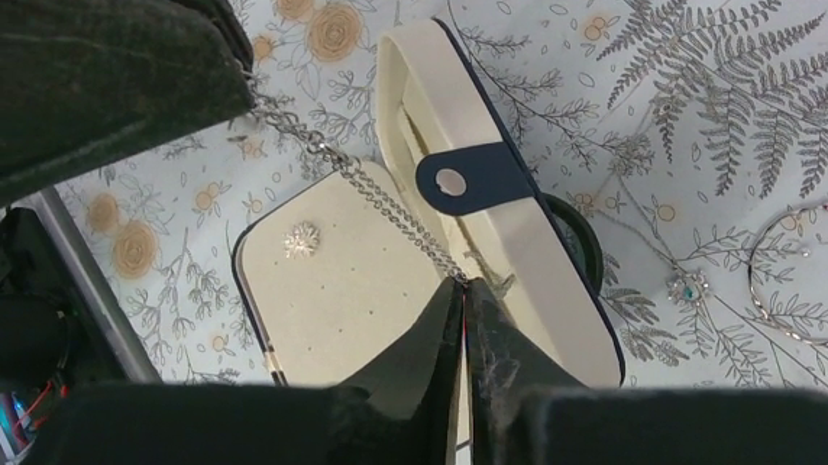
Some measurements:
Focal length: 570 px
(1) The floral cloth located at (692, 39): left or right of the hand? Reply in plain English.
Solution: In the photo, the floral cloth located at (692, 39) is found to the right of the gripper.
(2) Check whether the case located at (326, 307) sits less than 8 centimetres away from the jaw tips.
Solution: no
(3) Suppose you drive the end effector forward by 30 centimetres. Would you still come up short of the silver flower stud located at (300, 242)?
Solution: no
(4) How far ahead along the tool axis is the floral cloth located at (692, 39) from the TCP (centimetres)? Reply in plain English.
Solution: Moving straight along its axis, the tool tip reaches the level of the floral cloth located at (692, 39) after 17.9 centimetres.
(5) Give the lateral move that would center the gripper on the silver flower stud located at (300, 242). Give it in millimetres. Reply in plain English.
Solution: The lateral shift required before the jaws line up with the silver flower stud located at (300, 242) is 91 millimetres to the left.
